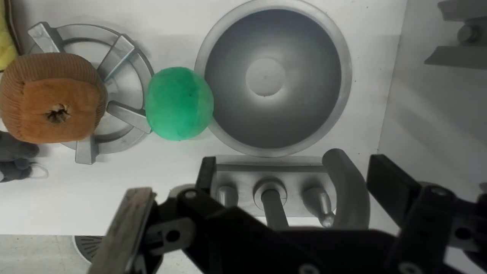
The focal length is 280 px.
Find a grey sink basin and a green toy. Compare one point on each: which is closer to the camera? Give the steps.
Grey sink basin: pixel (344, 72), depth ≈ 30.7 cm
Green toy: pixel (180, 103), depth ≈ 25.2 cm
Comparison: 25.2 < 30.7
Closer: green toy
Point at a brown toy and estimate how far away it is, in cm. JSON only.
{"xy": [56, 106], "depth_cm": 22.4}
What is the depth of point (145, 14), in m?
0.288
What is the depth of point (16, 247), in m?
1.181
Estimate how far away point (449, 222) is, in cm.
9.0
